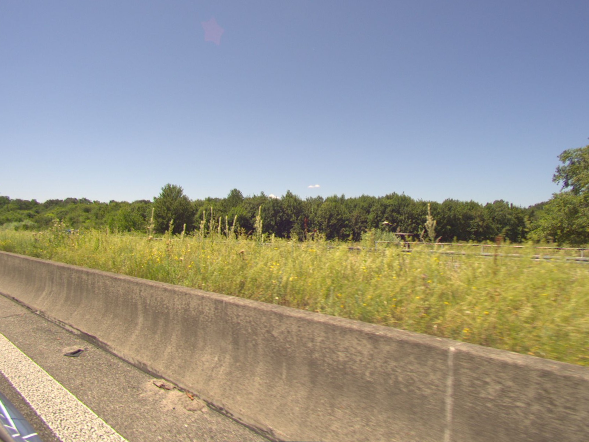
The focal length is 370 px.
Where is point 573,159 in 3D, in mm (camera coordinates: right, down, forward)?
(28418, -6057, 37647)

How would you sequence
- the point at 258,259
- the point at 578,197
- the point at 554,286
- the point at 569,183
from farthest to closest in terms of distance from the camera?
1. the point at 569,183
2. the point at 578,197
3. the point at 258,259
4. the point at 554,286

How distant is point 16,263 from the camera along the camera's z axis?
7.80 meters

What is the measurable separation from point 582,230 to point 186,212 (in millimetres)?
63672

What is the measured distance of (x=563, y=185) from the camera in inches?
1496

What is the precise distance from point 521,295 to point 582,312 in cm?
68

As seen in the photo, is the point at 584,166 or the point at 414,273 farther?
the point at 584,166

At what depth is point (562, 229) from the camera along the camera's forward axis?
41.5 m

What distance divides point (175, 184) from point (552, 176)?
217 ft

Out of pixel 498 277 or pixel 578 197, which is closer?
pixel 498 277

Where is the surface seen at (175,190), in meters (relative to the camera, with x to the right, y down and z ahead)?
(-25.74, -6.45, 78.86)

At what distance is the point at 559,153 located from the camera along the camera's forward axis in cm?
3813

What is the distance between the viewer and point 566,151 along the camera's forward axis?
37.7 meters

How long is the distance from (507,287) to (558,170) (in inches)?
1697

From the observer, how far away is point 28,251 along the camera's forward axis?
8820 millimetres

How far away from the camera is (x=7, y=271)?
824 centimetres

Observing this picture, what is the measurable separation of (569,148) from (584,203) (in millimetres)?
5585

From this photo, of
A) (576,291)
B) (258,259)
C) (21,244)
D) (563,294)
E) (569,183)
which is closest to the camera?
(576,291)

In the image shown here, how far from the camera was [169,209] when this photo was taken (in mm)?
76752

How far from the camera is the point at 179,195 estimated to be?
77.2 meters

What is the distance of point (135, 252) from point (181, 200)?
71051mm

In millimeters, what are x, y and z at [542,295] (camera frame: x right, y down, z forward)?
(1990, 580, 2964)

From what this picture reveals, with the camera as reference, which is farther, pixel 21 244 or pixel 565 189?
pixel 565 189
